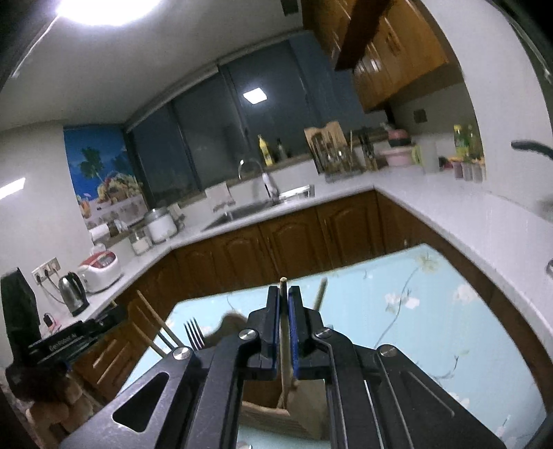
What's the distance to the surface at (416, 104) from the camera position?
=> 102.9 cm
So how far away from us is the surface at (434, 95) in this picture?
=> 78.0 cm
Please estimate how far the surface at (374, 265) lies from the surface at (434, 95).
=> 114.9 cm
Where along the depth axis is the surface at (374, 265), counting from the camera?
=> 48.5 cm
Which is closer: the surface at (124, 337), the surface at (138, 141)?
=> the surface at (124, 337)
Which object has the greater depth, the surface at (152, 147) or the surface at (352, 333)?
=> the surface at (152, 147)
